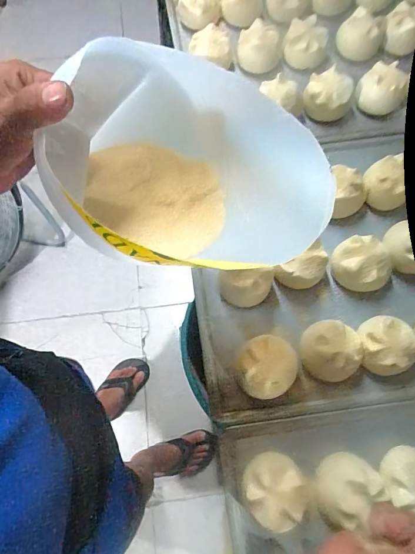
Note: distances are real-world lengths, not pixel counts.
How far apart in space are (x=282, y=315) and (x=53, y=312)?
0.993m

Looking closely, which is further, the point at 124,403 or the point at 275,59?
the point at 124,403

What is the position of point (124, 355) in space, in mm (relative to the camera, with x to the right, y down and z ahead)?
(-269, 253, 1166)

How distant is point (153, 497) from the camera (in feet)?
3.432

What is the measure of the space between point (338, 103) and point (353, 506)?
45.4 cm

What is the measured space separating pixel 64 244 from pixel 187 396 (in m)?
0.668

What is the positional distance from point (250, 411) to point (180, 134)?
11.30 inches

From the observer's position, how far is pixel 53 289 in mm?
1247

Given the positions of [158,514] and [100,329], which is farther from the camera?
[100,329]

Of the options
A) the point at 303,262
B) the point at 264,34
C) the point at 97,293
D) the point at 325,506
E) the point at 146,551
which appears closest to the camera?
the point at 325,506

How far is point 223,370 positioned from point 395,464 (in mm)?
186

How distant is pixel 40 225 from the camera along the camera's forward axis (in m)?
1.242

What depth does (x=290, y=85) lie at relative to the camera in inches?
17.87

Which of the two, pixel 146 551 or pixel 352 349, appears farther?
pixel 146 551

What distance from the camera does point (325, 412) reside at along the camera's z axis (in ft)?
1.252

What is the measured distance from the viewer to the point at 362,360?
368 mm

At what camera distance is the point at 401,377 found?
0.393m

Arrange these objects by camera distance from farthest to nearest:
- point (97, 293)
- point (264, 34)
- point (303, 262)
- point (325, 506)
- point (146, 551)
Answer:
point (97, 293) → point (146, 551) → point (264, 34) → point (303, 262) → point (325, 506)

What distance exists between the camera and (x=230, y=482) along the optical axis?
0.362 meters

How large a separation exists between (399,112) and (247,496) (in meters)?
0.499

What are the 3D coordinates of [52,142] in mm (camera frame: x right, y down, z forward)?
(-104, -90, 242)

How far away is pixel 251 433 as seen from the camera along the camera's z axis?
0.376 metres

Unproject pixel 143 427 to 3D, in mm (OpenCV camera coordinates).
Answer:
(-206, 487, 1166)
